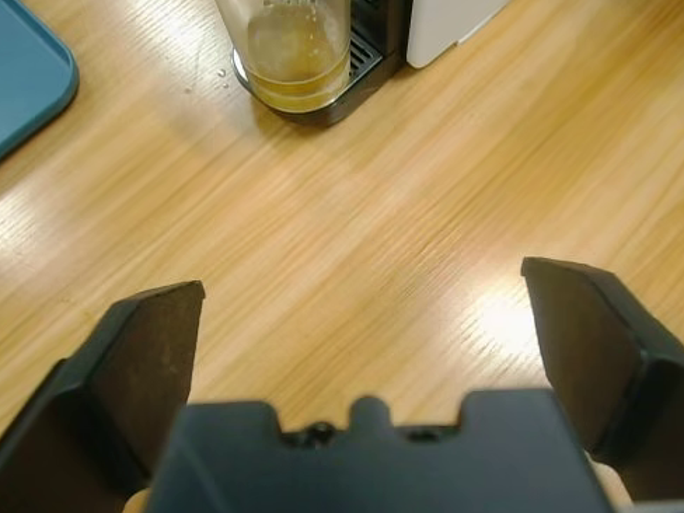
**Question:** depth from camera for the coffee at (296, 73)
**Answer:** 252 millimetres

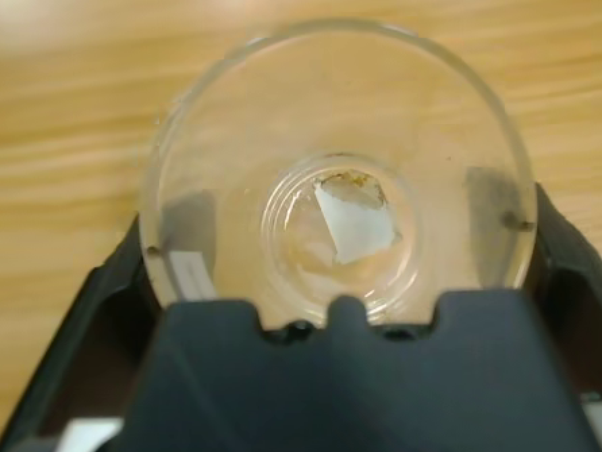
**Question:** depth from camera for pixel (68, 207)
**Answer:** 220 millimetres

